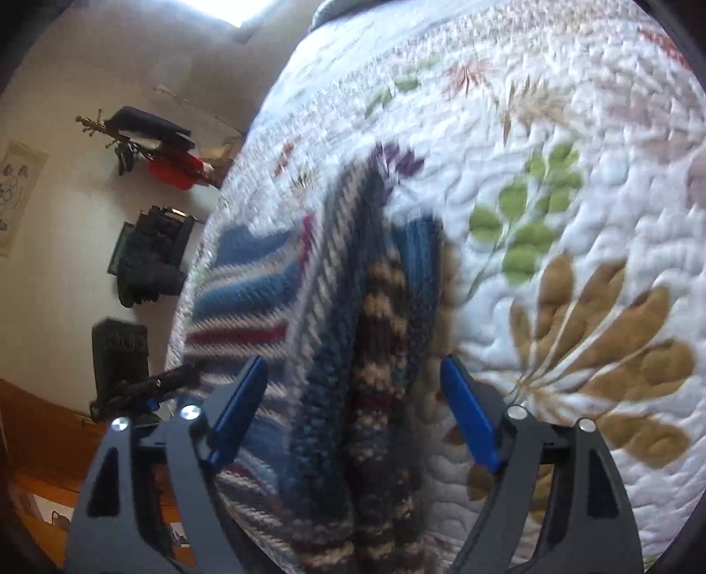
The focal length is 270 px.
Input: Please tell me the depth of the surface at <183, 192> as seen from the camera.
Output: 1.798 m
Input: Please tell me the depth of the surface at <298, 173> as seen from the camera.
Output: 0.403 m
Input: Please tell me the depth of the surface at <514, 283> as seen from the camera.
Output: 0.133 m
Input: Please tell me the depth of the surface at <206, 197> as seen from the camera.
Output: 1.958 m
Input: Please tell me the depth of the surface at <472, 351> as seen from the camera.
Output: 0.141 m
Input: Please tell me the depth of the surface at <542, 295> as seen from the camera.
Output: 0.120 m
